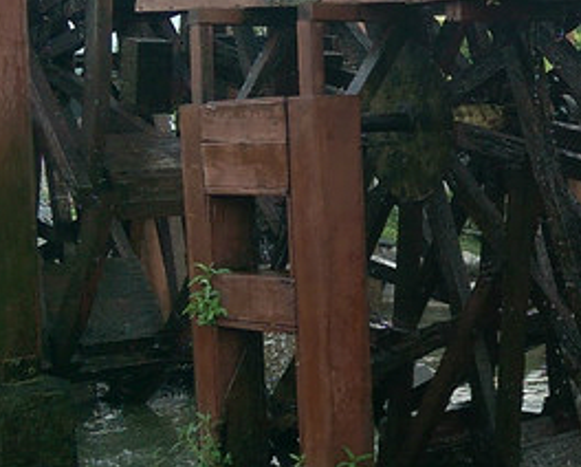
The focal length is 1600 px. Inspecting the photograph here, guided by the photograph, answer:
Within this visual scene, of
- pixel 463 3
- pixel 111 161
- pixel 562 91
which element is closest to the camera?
pixel 463 3

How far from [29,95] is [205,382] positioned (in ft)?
8.06

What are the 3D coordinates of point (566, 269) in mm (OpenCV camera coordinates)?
(1142, 152, 6563)

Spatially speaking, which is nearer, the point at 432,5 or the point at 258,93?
the point at 432,5

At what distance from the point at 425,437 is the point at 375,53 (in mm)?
1880

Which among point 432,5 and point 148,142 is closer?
point 432,5

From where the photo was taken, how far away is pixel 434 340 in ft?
24.9

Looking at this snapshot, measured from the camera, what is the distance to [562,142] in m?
6.94

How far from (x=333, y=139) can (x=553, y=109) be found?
1730mm

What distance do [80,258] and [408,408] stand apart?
2.48 m

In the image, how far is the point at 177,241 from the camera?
12603 millimetres

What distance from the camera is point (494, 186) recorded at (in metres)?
8.12

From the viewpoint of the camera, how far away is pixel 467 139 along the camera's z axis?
7.17m

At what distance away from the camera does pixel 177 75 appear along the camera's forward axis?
34.3ft

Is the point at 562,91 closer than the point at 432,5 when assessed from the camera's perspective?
No

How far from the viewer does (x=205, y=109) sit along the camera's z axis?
7.15m

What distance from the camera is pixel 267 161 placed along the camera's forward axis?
22.3ft

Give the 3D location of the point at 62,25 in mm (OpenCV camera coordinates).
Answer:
(-1543, -1414, 10948)

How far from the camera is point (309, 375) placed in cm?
663

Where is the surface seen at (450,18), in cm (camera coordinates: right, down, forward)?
(66, -88, 653)

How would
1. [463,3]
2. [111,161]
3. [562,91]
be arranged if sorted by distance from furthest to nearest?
1. [111,161]
2. [562,91]
3. [463,3]

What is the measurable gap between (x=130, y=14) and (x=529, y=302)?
4187mm

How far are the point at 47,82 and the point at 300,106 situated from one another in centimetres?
357
